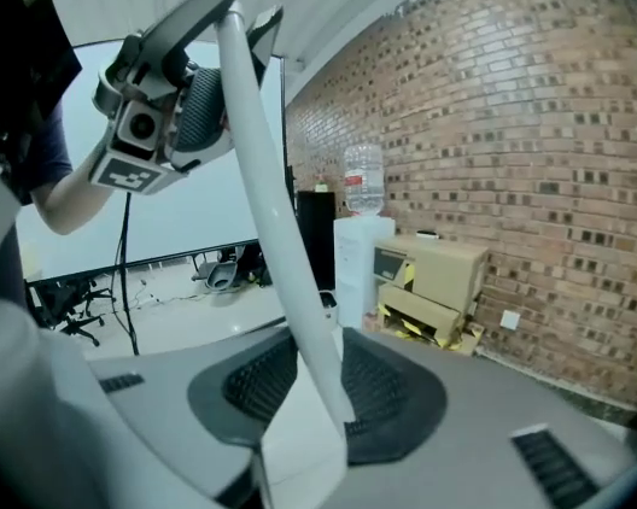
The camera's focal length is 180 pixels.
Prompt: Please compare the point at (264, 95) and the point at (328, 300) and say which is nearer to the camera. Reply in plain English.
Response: It looks like the point at (264, 95) is nearer.

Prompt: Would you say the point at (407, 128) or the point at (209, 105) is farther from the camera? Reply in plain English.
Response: The point at (407, 128) is more distant.

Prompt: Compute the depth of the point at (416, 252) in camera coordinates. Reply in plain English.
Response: I'd say 76.7 centimetres.

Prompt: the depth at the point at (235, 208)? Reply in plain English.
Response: Approximately 67.0 centimetres.

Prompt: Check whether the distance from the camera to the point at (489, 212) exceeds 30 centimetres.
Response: Yep

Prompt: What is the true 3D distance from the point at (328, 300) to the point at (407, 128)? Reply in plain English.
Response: I'd say 135.8 centimetres.

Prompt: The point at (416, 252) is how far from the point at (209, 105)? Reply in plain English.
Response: I'd say 86.0 centimetres.

